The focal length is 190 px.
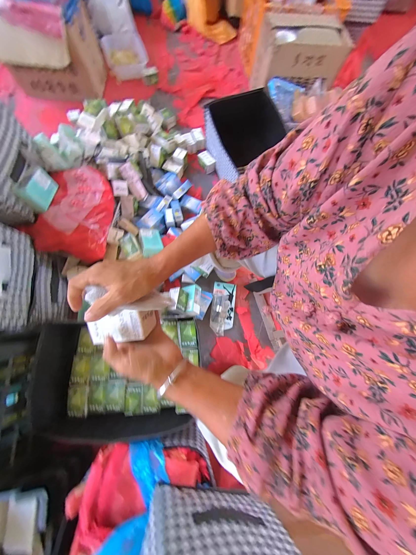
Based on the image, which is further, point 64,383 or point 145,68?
point 145,68

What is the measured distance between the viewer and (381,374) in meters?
0.159

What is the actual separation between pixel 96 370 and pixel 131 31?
69.07 inches

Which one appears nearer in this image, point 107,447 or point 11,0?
point 107,447

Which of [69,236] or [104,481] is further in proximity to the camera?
[69,236]

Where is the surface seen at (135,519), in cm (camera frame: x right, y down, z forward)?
(-16.3, 54.2, 41.8)

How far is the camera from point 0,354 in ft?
1.544

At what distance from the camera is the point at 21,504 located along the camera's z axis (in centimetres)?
42.7

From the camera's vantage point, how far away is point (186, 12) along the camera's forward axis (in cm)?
118.7

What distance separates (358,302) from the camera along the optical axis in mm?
162

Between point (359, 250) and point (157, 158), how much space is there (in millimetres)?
950

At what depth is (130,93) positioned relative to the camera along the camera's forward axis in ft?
3.611

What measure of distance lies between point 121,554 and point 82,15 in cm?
180.6

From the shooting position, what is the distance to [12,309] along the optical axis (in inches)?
19.54

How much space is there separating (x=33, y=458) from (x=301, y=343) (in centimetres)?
74.9

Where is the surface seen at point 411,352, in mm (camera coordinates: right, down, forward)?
(151, 56, 138)

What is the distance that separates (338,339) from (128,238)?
2.127ft

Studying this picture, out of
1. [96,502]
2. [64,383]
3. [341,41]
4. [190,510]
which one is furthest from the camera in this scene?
[341,41]

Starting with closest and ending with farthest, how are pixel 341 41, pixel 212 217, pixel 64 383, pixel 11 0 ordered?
1. pixel 212 217
2. pixel 64 383
3. pixel 11 0
4. pixel 341 41

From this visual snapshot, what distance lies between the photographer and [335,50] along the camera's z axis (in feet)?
2.928

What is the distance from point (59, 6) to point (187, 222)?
92.2cm

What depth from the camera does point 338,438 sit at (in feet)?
0.578

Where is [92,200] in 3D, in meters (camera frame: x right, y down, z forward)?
(-0.370, -0.245, 0.597)
